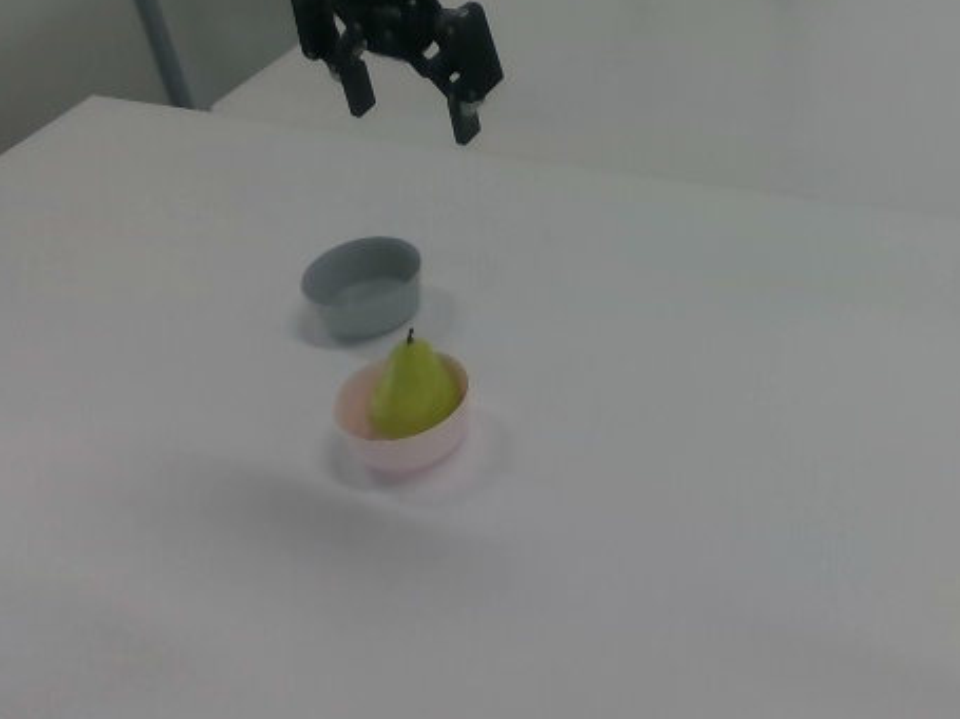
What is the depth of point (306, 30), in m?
0.88
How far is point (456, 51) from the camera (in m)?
0.82
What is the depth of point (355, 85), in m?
0.91
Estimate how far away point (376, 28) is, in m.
0.85
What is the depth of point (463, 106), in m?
0.86
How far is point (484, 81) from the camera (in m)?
0.84
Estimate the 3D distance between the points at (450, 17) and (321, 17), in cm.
12.2
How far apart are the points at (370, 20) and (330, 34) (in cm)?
7.2
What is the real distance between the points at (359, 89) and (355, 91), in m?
0.005
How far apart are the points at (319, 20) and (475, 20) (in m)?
0.13
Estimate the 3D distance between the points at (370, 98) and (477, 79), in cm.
12.9
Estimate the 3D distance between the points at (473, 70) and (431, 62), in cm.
3.4
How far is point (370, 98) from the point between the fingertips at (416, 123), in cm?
4.5
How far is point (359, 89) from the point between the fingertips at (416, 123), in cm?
4.9
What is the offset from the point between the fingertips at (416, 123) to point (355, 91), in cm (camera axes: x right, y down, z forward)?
-4.4, -2.3, 0.2
